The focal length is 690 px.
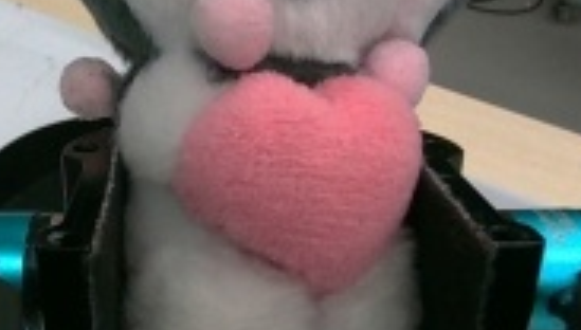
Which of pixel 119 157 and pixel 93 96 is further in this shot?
pixel 93 96

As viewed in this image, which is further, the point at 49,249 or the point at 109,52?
the point at 109,52

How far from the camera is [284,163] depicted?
7.7 cm

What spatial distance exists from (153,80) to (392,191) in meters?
0.032

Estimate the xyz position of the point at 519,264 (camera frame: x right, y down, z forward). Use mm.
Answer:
(24, 11, 77)

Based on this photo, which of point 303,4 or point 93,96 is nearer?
point 303,4

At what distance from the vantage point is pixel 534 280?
78 mm

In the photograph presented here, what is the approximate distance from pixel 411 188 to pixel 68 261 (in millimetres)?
43

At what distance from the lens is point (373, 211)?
8.3cm

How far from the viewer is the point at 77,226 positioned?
7.7 centimetres

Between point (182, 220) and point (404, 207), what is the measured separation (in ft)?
0.091

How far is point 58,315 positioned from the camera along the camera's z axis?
7.3 cm

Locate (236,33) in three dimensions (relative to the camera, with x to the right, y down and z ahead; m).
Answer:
(-0.006, -0.015, 0.077)

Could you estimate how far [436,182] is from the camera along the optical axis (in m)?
0.091

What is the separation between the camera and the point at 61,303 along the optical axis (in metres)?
0.072

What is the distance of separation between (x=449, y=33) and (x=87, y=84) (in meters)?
1.389

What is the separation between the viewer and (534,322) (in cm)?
8.3

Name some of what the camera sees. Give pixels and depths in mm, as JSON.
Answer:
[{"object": "soft toy", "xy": [287, 96], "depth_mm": 79}]
